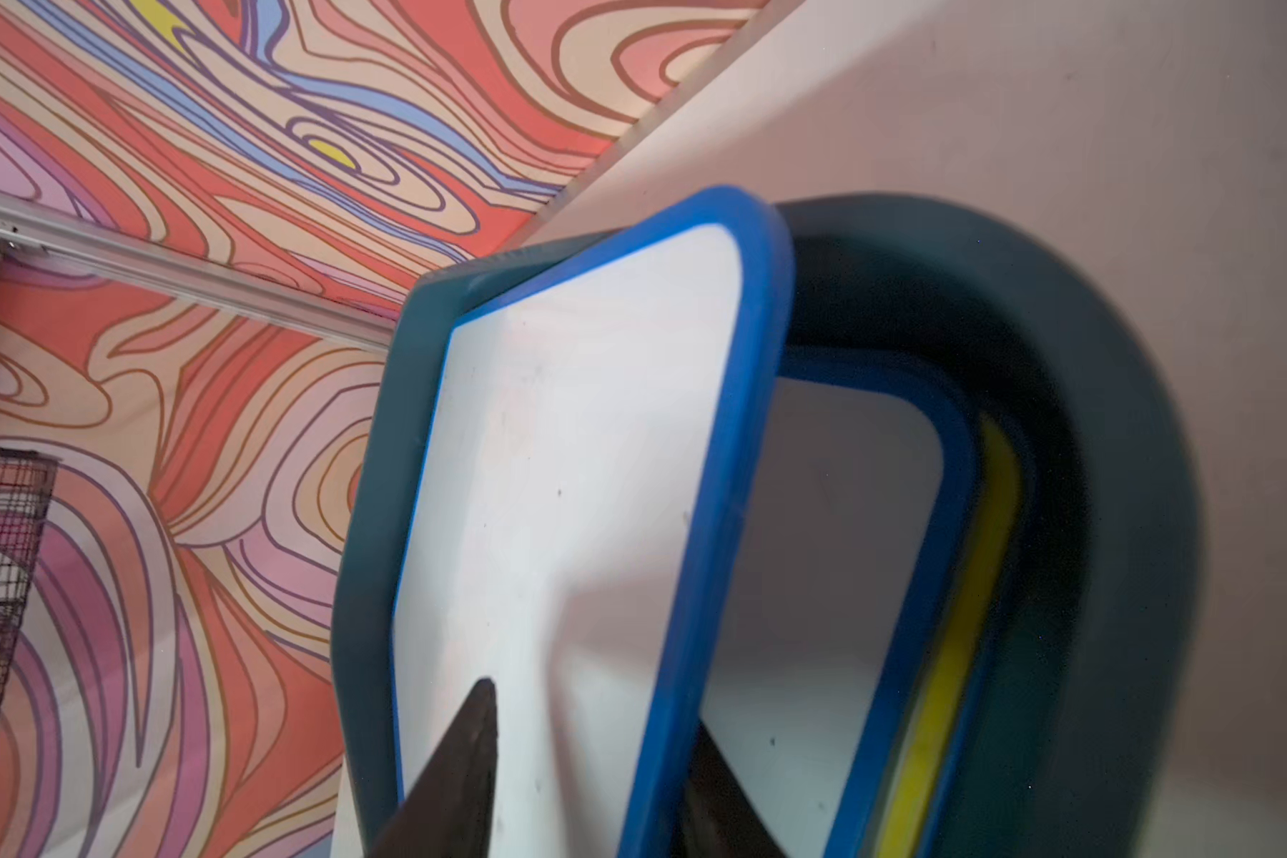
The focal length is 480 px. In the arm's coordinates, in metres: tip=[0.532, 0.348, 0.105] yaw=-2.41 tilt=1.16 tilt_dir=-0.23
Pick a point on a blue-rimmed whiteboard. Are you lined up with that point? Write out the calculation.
Blue-rimmed whiteboard: pixel (608, 380)
Where the gripper would land if lowered vertically: (582, 703)
Error right in the image ≈ 0.017 m
Error up in the image ≈ 0.059 m
Image right, in the arm's axes = (cos(yaw), sin(yaw)) = (cos(-2.41), sin(-2.41)) = (-0.744, -0.668)
Image up, in the arm's axes = (-sin(yaw), cos(yaw)) = (0.668, -0.744)
Move = error right × image right + error up × image up = 0.017 × (-0.744, -0.668) + 0.059 × (0.668, -0.744) = (0.027, -0.055) m
Target = tip + move = (0.532, 0.348) + (0.027, -0.055) = (0.559, 0.293) m
Distance to move = √(0.027² + (-0.055)²) = 0.061 m
Lined up (within 0.02 m)? 0.061 ≥ 0.02, so no
